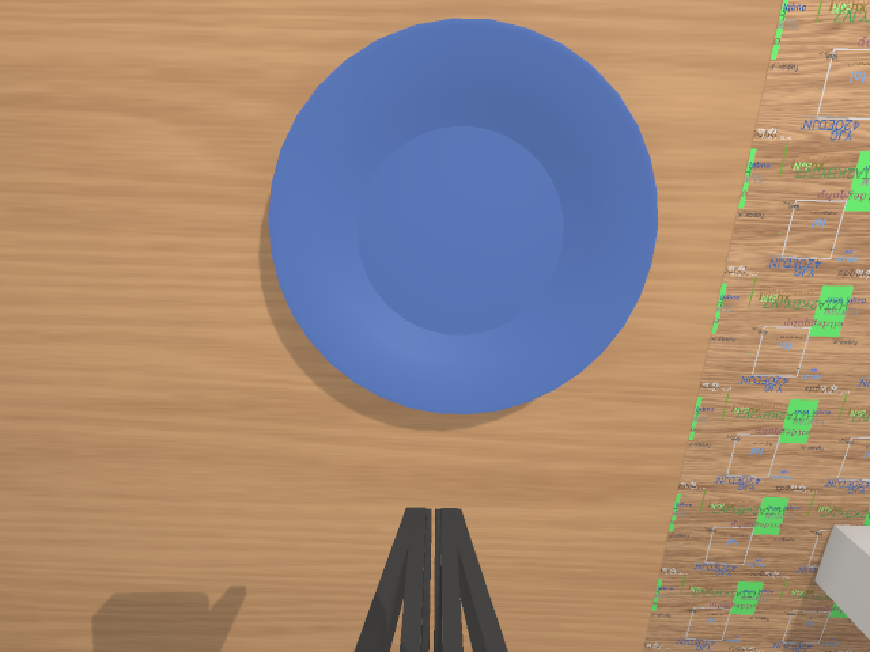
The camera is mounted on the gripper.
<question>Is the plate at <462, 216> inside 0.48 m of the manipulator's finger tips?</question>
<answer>Yes</answer>
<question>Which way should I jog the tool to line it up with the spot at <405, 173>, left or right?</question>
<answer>Going by the photo, left.</answer>
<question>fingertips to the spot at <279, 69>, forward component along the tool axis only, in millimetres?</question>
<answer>About 200 mm.</answer>
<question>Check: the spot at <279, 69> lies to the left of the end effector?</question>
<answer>Yes</answer>
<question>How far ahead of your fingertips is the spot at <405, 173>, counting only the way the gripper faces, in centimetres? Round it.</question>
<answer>About 19 cm.</answer>
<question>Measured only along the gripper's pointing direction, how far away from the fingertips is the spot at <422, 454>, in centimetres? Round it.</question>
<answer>Something like 20 cm.</answer>
